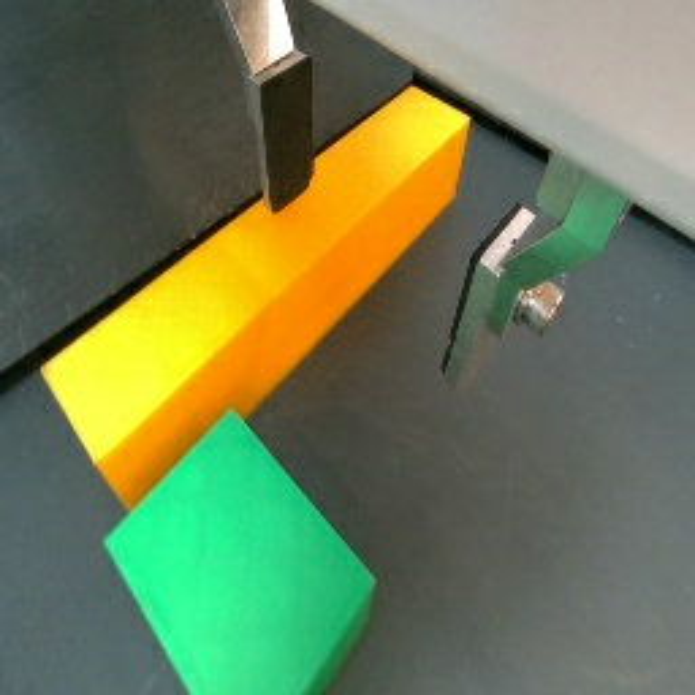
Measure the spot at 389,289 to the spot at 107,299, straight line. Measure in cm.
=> 13.1
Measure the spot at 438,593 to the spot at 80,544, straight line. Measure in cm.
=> 12.2
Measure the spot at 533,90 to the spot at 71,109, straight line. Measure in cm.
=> 19.4
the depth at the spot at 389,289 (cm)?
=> 20.6
